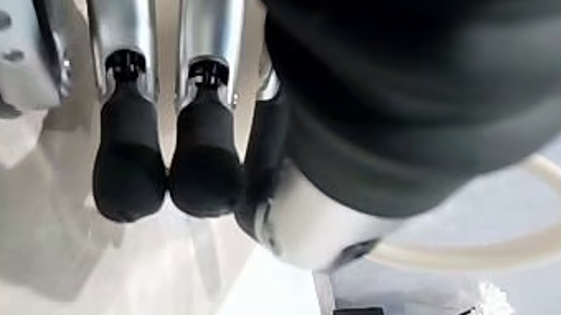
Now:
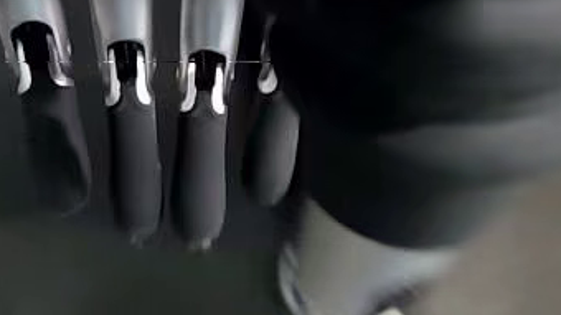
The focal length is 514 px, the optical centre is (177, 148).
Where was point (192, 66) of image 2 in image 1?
moved
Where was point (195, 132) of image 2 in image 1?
moved
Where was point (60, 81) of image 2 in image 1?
moved
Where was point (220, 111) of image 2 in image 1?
moved
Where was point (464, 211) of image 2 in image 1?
on the gripper
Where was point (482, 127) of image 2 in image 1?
on the gripper
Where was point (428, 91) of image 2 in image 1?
on the gripper
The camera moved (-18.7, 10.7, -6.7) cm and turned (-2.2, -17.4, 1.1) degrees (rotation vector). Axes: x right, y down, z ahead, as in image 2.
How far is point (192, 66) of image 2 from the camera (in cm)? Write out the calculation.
In image 1: it moved, so can't triangulate
Estimated depth: about 13.6 cm
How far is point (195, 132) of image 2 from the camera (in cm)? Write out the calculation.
In image 1: it moved, so can't triangulate
Estimated depth: about 13.9 cm
